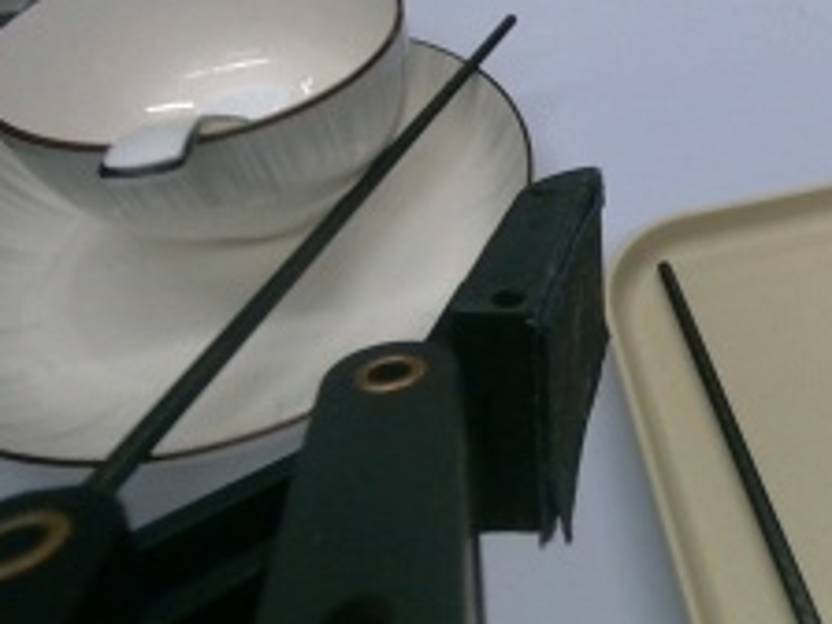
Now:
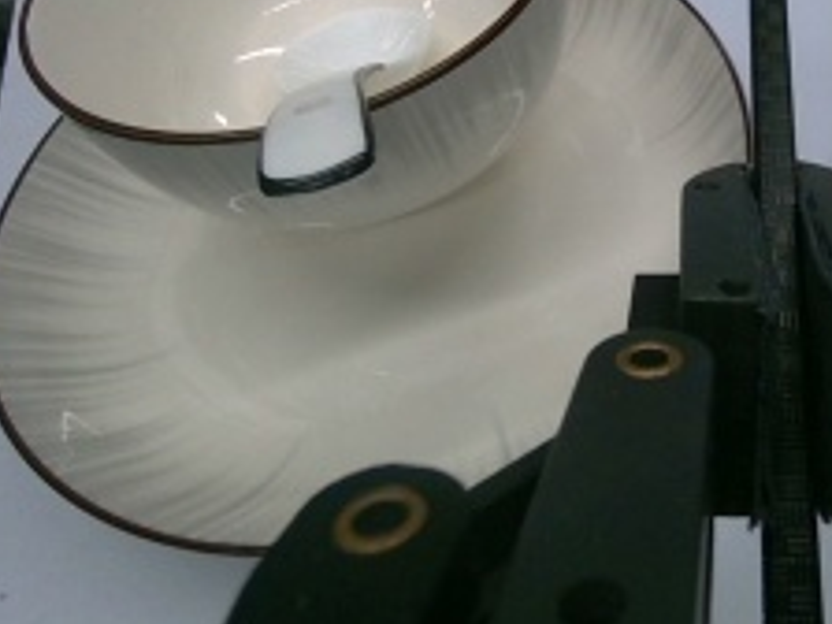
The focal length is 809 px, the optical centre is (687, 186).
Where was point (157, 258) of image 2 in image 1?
[48, 256]
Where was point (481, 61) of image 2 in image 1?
[305, 118]
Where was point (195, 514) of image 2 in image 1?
[11, 437]
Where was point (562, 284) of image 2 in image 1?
[367, 308]
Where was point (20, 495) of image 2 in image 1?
out of view
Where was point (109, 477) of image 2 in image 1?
out of view
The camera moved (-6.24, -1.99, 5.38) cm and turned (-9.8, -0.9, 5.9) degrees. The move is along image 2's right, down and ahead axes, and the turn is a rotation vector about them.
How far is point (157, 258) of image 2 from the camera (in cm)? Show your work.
In image 1: (48, 256)
Lens distortion: small
Corrected for the turn = (48, 256) rotated by (9.8, 0.9, -5.9) degrees = (76, 181)
Shift in x = 76 - 157 = -81 px
Pixels from centre = 76 - 687 = -611 px
Depth = (focal length * move right - pixels from centre * move ahead) / shift = (809 * (-6.24) - (-611) * 5.38) / (-81) = (-5048.16 - (-3287.18)) / (-81) = -1760.98 / (-81) = 21.7 cm
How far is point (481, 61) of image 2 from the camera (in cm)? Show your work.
In image 1: (305, 118)
Lens distortion: small
Corrected for the turn = (305, 118) rotated by (9.8, 0.9, -5.9) degrees = (299, 17)
Shift in x = 299 - 481 = -182 px
Pixels from centre = 299 - 687 = -388 px
Depth = (focal length * move right - pixels from centre * move ahead) / shift = (809 * (-6.24) - (-388) * 5.38) / (-182) = (-5048.16 - (-2087.44)) / (-182) = -2960.72 / (-182) = 16.3 cm
